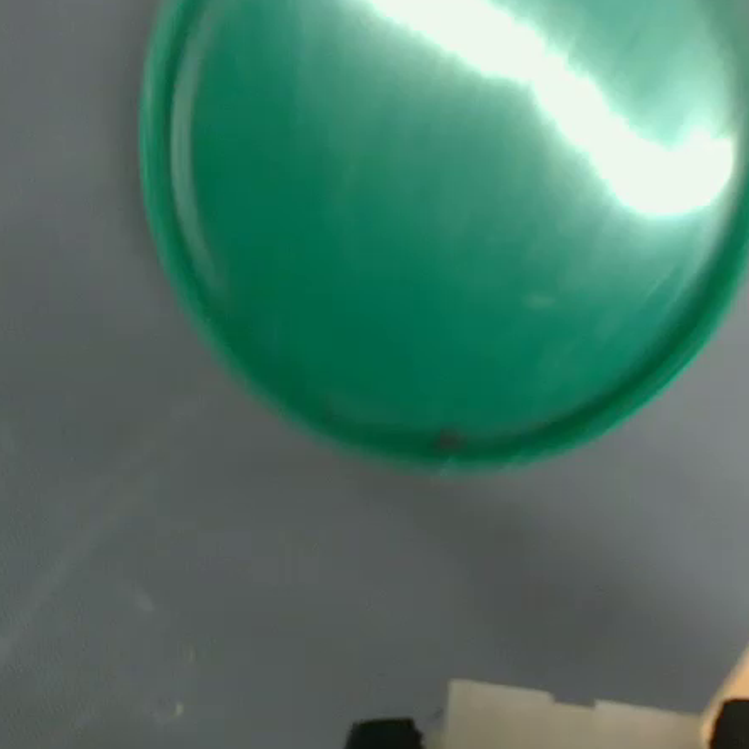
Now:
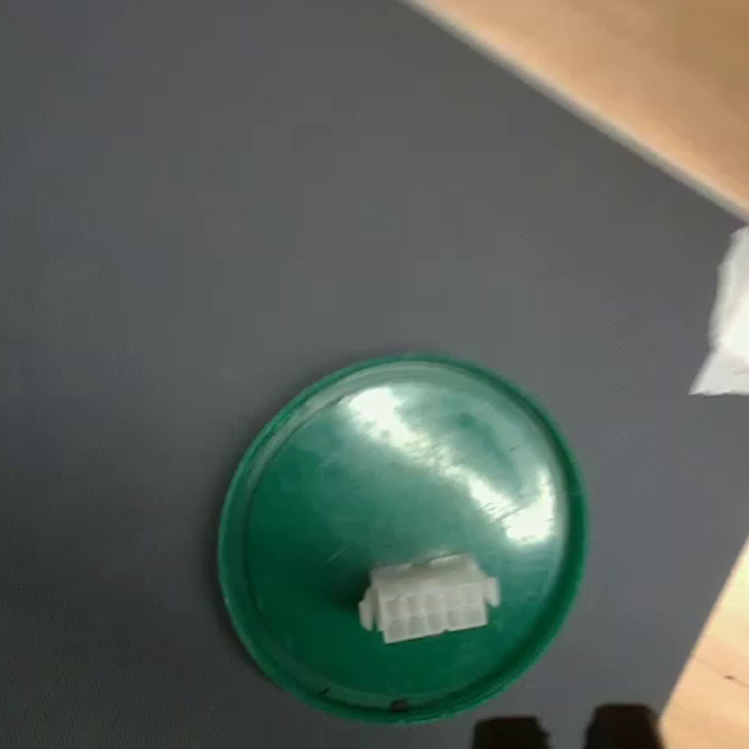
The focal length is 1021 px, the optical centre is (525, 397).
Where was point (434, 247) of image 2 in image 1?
out of view
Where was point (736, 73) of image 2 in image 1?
out of view
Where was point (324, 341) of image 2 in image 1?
out of view
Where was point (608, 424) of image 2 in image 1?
out of view
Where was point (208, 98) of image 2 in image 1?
out of view
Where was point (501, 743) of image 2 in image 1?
on the gripper
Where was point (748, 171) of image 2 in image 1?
out of view
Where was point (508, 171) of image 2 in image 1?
out of view
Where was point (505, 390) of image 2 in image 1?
out of view
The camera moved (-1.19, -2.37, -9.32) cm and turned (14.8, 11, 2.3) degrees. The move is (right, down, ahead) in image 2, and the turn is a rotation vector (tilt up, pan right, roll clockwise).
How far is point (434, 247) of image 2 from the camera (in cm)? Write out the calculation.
Match in image 1: out of view, so can't triangulate
Depth ≈ 24.6 cm
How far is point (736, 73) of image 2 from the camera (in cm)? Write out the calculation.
Match in image 1: out of view, so can't triangulate
Depth ≈ 26.1 cm
